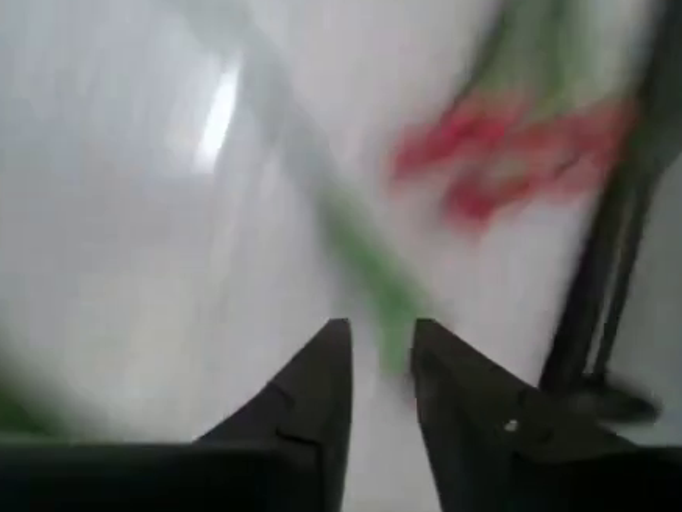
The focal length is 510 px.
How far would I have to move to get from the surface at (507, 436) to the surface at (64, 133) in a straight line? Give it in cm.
I'd say 20.6 centimetres.

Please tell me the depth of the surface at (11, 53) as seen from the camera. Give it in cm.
The camera is 18.8 centimetres from the surface at (11, 53).

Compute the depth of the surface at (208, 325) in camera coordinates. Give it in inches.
About 9.7 inches from the camera.

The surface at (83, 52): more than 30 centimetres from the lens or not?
Nope.

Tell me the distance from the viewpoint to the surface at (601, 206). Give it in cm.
The camera is 35.2 centimetres from the surface at (601, 206).

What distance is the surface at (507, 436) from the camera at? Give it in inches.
It's roughly 2.4 inches from the lens.

